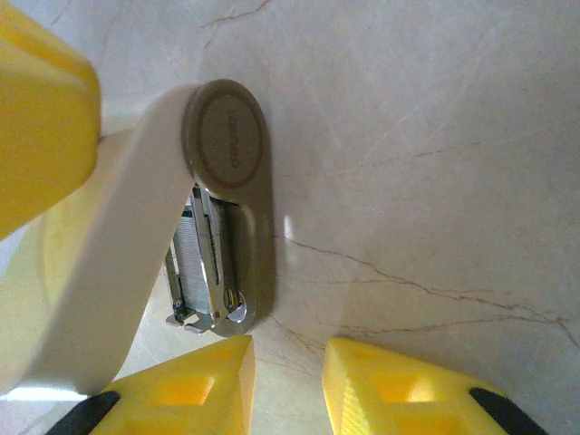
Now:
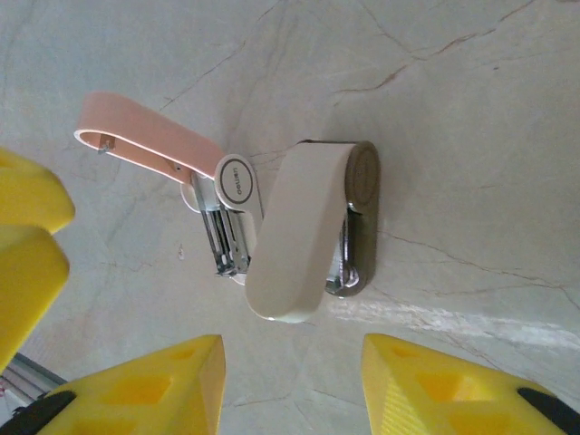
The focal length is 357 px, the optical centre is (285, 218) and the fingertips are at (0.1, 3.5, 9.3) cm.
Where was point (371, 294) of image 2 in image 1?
[273, 333]
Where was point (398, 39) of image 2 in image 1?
out of view
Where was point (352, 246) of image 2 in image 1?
[233, 258]
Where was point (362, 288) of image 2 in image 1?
[256, 324]
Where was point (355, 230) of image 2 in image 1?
[234, 234]
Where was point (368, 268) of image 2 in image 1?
[261, 292]
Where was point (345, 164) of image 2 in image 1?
[182, 109]
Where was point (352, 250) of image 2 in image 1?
[232, 265]
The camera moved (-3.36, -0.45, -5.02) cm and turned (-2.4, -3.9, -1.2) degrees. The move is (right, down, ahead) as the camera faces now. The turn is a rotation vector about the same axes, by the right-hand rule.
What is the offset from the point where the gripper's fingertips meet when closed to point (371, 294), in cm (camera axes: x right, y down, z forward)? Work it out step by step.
Match in image 1: (273, 333)
Lens distortion: small
With the camera's turn undone = (273, 333) rotated by (2.4, 3.9, 1.2) degrees = (295, 317)
Shift in x = 295 - 371 = -76 px
Pixels from centre = 295 - 285 = 10 px
Depth = (focal length * move right - pixels from centre * move ahead) / shift = (357 * (-3.36) - 10 * (-5.02)) / (-76) = (-1199.52 - (-50.2)) / (-76) = -1149.32 / (-76) = 15.1 cm
Right of the camera = (x - centre x) * depth / focal length = (371 - 285) * 15.1 / 357 = 3.6 cm
Down from the camera = (y - centre y) * depth / focal length = (294 - 218) * 15.1 / 357 = 3.2 cm
From the fingertips = (right, down, depth) - fingertips = (3.6, 3.2, 15.1) - (0.1, 3.5, 9.3) = (3.5, -0.3, 5.8) cm
Would the fingertips close on that exact spot? no
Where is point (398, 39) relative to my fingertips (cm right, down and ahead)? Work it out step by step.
Match in image 1: out of view, so can't triangulate
Depth by eye ≈ 12.4 cm
Right of the camera = (x - centre x) * depth / focal length = (398 - 285) * 12.4 / 357 = 3.9 cm
Down from the camera = (y - centre y) * depth / focal length = (39 - 218) * 12.4 / 357 = -6.2 cm
From the fingertips = (right, down, depth) - fingertips = (3.9, -6.2, 12.4) - (0.1, 3.5, 9.3) = (3.8, -9.7, 3.1) cm
Would the fingertips close on that exact spot? no
